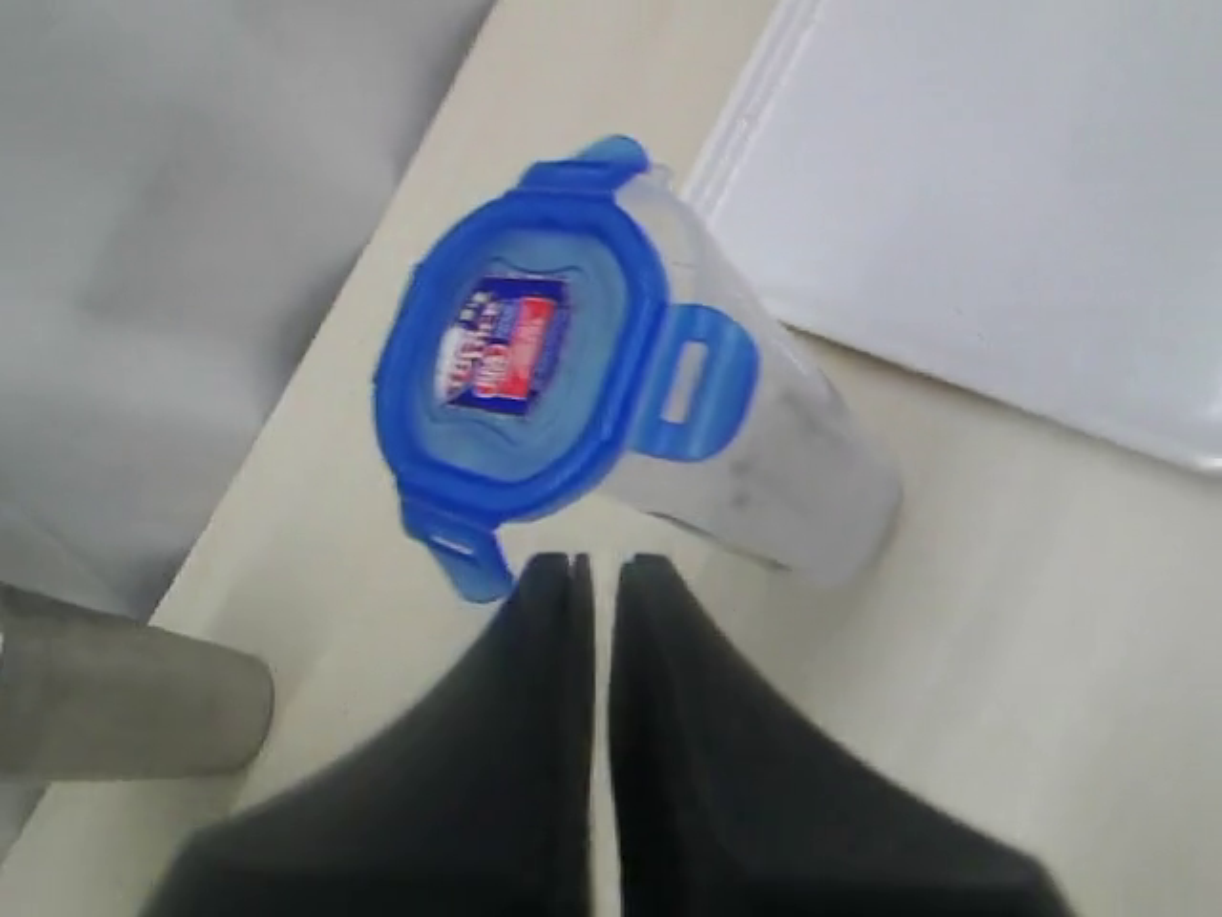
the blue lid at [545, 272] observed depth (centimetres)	22.8
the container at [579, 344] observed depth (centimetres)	21.4
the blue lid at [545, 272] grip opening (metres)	0.088
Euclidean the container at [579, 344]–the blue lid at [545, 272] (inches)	1.0
